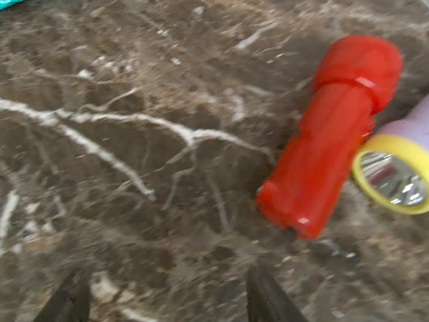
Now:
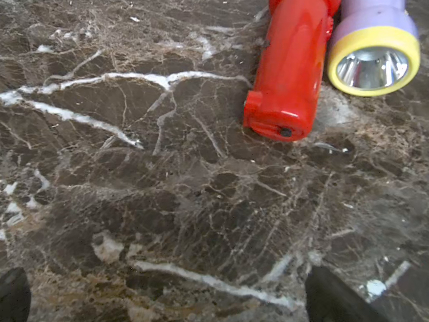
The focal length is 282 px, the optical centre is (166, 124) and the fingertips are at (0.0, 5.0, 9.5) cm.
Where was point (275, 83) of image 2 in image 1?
[294, 180]
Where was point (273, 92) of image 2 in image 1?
[290, 190]
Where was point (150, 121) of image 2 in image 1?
[166, 174]
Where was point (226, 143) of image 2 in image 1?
[234, 216]
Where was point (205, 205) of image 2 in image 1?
[199, 274]
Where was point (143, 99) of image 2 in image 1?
[165, 150]
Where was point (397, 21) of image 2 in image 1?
out of view
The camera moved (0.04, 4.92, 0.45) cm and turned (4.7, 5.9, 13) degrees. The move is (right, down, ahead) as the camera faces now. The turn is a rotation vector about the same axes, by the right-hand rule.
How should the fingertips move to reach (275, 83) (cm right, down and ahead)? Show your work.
Match in image 1: (294, 180)
Lens distortion: small
Corrected for the turn = (294, 180) rotated by (-4.7, -5.9, -13) degrees = (274, 175)
Parallax in y = 175 - 83 = 92 px
Pixels from centre = 175 - 124 = 51 px
Depth = (focal length × move down - pixels from centre × move ahead) / parallax = (282 × 4.92 - 51 × 0.45) / 92 = (1387.44 - 22.95) / 92 = 1364.49 / 92 = 14.8 cm
Right of the camera = (x - centre x) × depth / focal length = (275 - 166) × 14.8 / 282 = 5.7 cm
Down from the camera = (y - centre y) × depth / focal length = (83 - 124) × 14.8 / 282 = -2.2 cm
Offset = (right, down, depth) - fingertips = (5.7, -2.2, 14.8) - (0.0, 5.0, 9.5) = (5.7, -7.2, 5.3) cm
Between the fingers? no
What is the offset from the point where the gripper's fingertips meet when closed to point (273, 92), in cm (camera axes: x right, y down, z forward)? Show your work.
Match in image 1: (290, 190)
Lens distortion: small
Corrected for the turn = (290, 190) rotated by (-4.7, -5.9, -13) degrees = (273, 185)
Parallax in y = 185 - 92 = 93 px
Pixels from centre = 185 - 124 = 61 px
Depth = (focal length × move down - pixels from centre × move ahead) / parallax = (282 × 4.92 - 61 × 0.45) / 93 = (1387.44 - 27.45) / 93 = 1359.99 / 93 = 14.6 cm
Right of the camera = (x - centre x) × depth / focal length = (273 - 166) × 14.6 / 282 = 5.5 cm
Down from the camera = (y - centre y) × depth / focal length = (92 - 124) × 14.6 / 282 = -1.7 cm
Offset = (right, down, depth) - fingertips = (5.5, -1.7, 14.6) - (0.0, 5.0, 9.5) = (5.5, -6.7, 5.1) cm
Between the fingers? no
